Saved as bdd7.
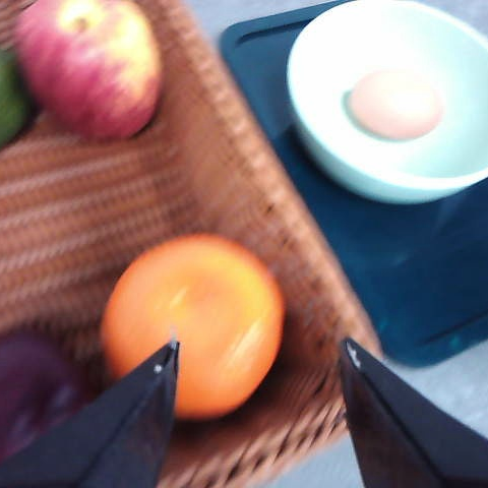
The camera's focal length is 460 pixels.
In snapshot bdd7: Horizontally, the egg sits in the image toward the right.
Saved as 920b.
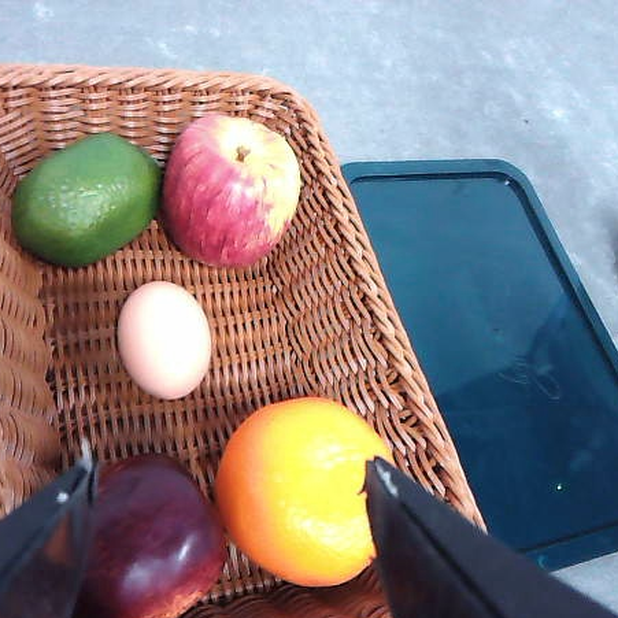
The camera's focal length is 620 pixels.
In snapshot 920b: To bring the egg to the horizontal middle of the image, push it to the right.
